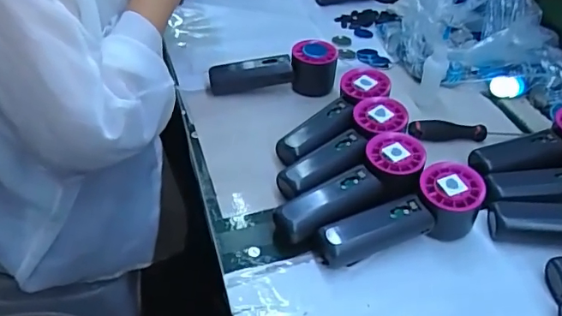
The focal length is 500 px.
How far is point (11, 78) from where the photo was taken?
442mm

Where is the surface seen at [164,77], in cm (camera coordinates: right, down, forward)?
(-12.7, -8.8, 55.0)

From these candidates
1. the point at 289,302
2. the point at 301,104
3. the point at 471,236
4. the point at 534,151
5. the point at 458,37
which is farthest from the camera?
the point at 458,37

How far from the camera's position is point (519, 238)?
0.47 meters

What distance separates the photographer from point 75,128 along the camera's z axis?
46.9 cm

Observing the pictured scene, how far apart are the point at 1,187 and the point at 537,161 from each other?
1.889ft

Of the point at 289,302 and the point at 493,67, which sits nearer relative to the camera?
the point at 289,302

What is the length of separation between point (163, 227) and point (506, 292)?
19.72 inches

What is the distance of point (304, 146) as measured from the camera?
0.52 m

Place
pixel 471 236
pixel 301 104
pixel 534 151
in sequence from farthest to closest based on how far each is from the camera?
pixel 301 104 → pixel 534 151 → pixel 471 236

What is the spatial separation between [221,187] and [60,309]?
418mm

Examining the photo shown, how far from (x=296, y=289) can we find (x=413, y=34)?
421 millimetres

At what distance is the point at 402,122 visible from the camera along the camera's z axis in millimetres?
517

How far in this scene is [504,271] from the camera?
0.45 metres

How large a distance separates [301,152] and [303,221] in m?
0.09

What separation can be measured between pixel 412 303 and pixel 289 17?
1.658 feet

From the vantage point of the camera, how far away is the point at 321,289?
0.43 metres

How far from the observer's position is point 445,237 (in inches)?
18.57

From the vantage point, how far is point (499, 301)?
1.383ft

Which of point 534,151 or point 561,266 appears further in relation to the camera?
point 534,151

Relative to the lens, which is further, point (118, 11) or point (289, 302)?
point (118, 11)

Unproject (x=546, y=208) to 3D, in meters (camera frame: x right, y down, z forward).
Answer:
(0.250, 0.048, 0.467)

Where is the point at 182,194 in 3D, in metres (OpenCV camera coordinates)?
(-0.143, 0.053, 0.739)
